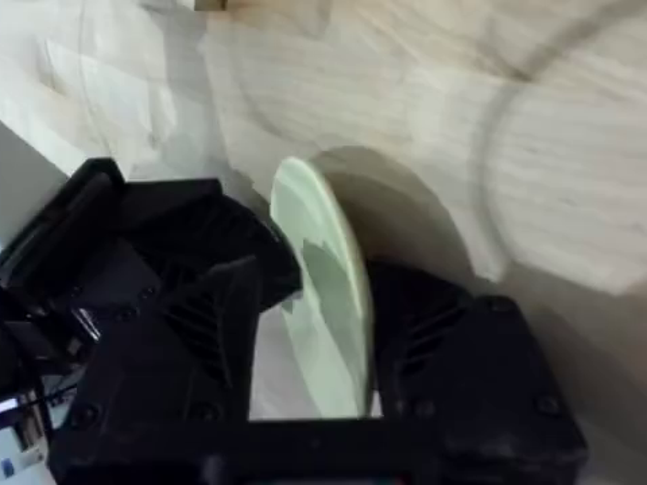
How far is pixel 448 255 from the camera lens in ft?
0.595

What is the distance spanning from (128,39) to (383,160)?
8.83 inches

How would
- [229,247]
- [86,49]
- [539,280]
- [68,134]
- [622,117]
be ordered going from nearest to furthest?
[622,117]
[539,280]
[229,247]
[86,49]
[68,134]

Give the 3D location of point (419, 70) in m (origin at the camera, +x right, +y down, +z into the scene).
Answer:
(0.033, -0.059, 0.168)

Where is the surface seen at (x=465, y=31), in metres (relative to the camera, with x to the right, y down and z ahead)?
(0.044, -0.065, 0.152)

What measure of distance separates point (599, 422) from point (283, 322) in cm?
16.0

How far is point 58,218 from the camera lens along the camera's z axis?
22.8 cm

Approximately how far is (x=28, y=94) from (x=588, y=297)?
1.914 ft

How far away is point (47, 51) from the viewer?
446 mm

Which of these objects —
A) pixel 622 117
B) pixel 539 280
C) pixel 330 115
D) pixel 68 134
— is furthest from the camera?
pixel 68 134

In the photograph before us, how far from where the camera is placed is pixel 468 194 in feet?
0.552

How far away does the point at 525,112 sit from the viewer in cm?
14.6

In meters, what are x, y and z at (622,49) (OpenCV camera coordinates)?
(0.075, -0.048, 0.125)

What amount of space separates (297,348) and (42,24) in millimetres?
395

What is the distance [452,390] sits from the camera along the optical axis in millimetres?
141

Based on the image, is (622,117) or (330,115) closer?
(622,117)

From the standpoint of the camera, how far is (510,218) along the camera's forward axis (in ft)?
0.523

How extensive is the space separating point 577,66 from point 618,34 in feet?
0.037

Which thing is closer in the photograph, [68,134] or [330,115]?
[330,115]

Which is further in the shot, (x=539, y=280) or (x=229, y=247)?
(x=229, y=247)

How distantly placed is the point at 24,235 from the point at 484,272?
0.197m

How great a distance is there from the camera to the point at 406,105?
0.577 feet

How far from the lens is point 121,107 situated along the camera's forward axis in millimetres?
357
